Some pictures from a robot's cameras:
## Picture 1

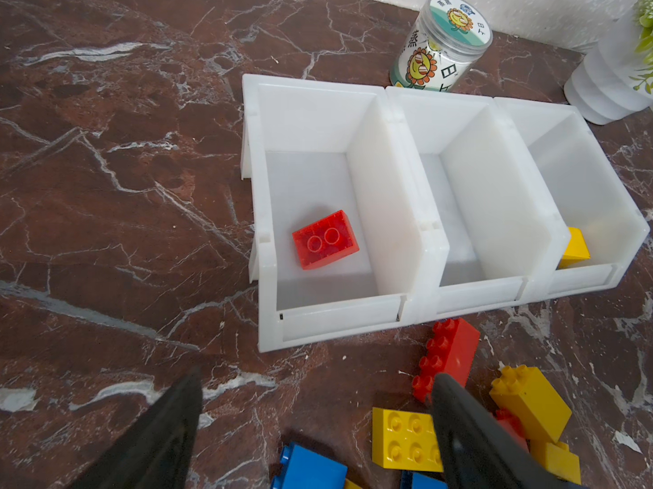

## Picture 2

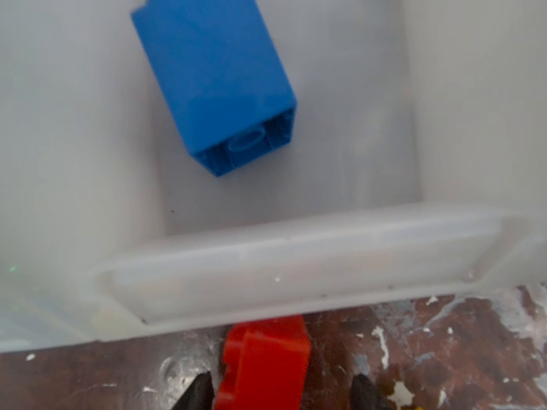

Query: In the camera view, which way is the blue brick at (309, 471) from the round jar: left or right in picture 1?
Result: left
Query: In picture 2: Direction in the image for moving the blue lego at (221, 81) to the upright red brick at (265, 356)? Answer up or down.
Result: down
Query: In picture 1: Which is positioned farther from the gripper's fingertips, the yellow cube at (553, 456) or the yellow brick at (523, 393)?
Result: yellow cube
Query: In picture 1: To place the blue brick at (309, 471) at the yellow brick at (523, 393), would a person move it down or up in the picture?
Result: up
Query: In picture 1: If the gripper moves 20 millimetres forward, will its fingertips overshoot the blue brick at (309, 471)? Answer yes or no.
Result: no
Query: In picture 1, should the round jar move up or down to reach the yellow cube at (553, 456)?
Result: down
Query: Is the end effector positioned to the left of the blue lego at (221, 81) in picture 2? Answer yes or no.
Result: no
